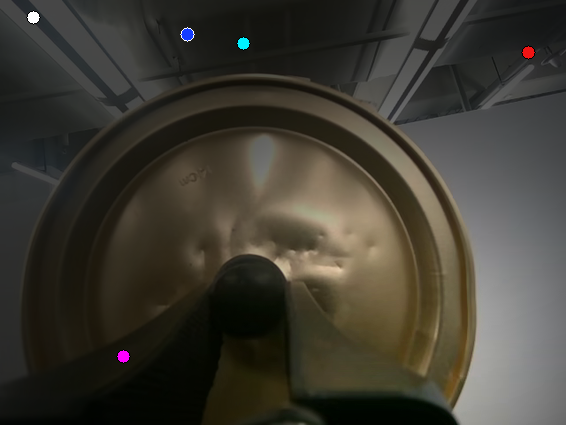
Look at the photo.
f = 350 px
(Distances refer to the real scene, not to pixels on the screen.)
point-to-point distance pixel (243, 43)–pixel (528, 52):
268 cm
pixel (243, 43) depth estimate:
202 cm
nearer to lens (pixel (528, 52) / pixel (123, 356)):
pixel (123, 356)
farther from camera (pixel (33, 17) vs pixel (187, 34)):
pixel (187, 34)
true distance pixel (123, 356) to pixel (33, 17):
178 cm
